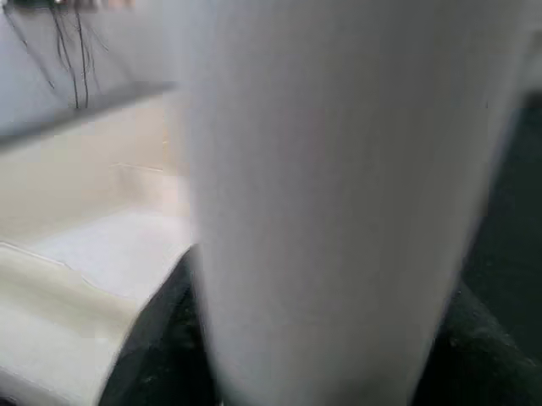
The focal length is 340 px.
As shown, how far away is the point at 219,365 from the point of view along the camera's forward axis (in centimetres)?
6.2

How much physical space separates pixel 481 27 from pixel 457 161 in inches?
0.74

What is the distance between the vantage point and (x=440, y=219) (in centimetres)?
5.7

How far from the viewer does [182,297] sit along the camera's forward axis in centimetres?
6.6

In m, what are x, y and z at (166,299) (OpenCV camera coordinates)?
(-0.020, 0.019, 0.066)

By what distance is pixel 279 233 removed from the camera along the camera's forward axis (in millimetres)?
55

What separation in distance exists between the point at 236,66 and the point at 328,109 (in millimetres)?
14

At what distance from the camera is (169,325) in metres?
0.061

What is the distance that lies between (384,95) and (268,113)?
0.016m

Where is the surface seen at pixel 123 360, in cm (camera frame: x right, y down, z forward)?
(-2.5, 2.7, 5.8)

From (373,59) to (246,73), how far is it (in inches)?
0.67

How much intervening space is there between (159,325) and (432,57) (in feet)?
0.198

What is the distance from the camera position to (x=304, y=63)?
4.5cm

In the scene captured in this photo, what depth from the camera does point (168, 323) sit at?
0.061m

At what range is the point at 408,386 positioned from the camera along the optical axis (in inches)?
2.42

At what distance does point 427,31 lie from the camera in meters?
0.044

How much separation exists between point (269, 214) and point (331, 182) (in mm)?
11

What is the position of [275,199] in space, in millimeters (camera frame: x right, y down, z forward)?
(1, 0, 53)
